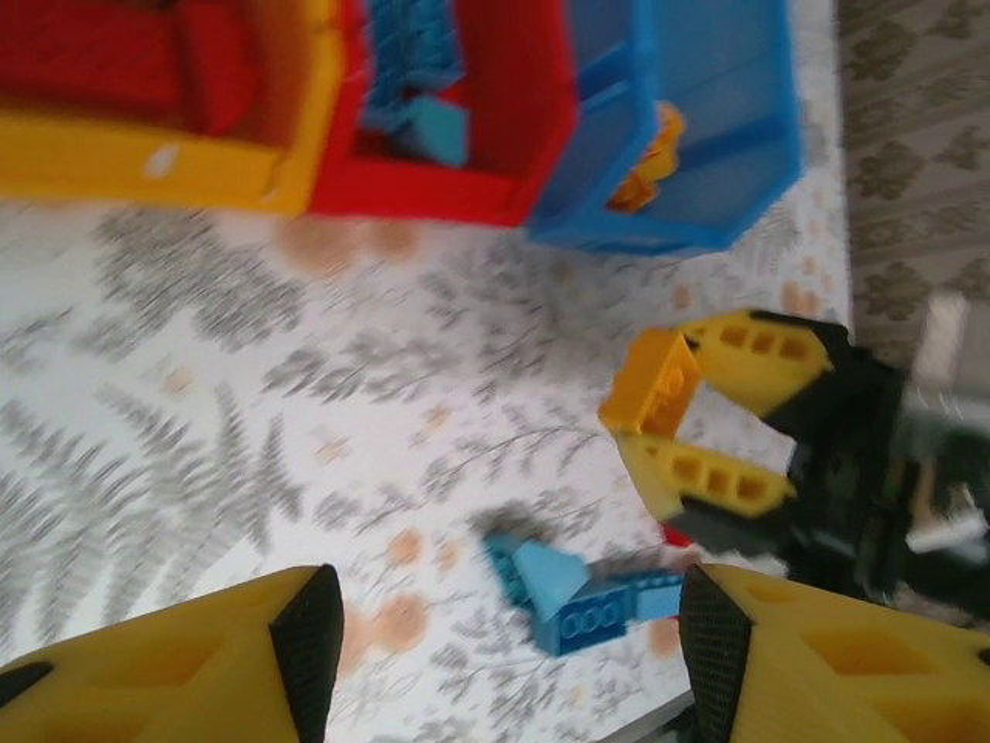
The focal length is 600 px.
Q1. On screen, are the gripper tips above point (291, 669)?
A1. Yes

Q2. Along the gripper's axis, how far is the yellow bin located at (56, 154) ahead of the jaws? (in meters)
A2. About 0.136 m

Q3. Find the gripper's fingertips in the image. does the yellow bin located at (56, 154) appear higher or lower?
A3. Higher

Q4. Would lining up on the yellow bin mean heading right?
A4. No

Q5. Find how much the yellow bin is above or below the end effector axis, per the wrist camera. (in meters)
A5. 0.051 m up

